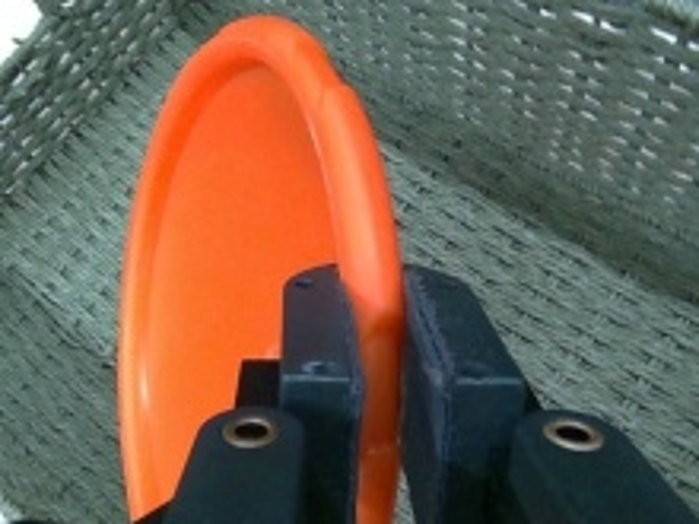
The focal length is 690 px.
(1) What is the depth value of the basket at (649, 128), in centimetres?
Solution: 26.7 centimetres
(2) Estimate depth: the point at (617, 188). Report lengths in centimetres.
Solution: 30.9 centimetres
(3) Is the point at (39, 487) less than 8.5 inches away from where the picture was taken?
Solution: No
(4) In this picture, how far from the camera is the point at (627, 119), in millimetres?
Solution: 270 millimetres
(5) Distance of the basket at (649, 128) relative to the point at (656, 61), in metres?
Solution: 0.033 metres
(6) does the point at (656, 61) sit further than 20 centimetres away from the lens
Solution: Yes
